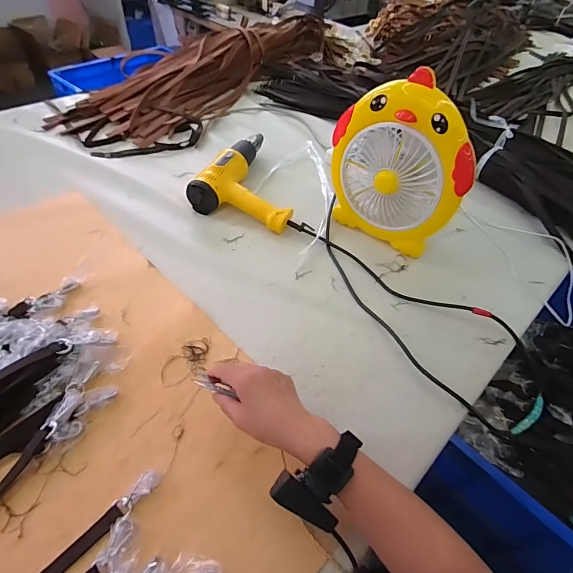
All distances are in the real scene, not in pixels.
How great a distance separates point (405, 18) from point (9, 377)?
1.622m

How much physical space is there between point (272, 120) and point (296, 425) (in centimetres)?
87.6

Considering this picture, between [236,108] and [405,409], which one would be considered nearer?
[405,409]

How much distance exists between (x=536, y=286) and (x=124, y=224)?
2.446ft

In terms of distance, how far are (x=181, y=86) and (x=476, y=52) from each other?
1044mm

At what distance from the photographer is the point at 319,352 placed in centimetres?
57.1

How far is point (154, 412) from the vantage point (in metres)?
0.493

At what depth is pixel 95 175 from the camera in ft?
2.895

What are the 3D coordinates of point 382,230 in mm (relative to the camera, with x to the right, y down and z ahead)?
(181, -106, 713)

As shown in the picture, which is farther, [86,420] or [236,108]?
[236,108]

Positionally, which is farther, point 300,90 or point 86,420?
point 300,90

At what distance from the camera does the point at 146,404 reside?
49.9 centimetres

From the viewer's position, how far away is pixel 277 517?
0.415 m

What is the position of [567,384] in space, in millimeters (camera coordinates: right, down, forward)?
(754, 264, 999)

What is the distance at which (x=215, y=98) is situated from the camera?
109.7cm

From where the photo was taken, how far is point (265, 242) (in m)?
0.720

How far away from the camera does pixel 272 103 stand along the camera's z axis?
110.5 centimetres

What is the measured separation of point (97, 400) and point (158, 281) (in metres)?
0.220

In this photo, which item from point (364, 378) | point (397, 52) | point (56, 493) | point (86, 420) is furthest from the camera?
point (397, 52)

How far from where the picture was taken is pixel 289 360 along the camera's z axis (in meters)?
0.557

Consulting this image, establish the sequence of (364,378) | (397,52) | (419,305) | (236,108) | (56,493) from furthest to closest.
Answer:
1. (397,52)
2. (236,108)
3. (419,305)
4. (364,378)
5. (56,493)

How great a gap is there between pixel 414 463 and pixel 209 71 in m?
1.100

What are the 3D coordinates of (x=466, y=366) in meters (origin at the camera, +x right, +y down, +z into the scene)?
(0.264, 0.118, 0.549)
